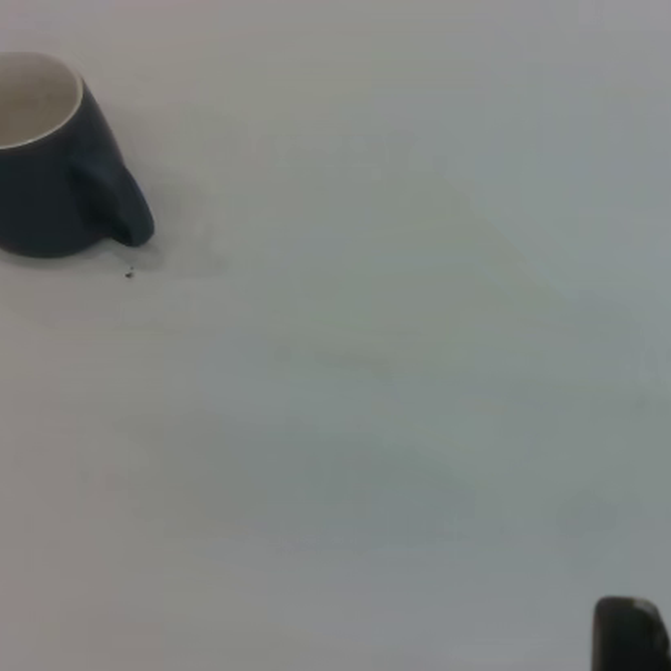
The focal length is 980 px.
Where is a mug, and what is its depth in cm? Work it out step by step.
Location: (44, 182)
Edge pixels: (55, 59), (55, 256)
Apparent span = 256 − 59 = 197 px
Actual span ≈ 10.9 cm
Distance from the camera = focal length × actual span / apparent span = 980 × 10.9 / 197 = 54.2 cm
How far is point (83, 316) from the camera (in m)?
0.56
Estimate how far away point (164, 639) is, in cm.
47.0
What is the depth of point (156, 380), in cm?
54.4
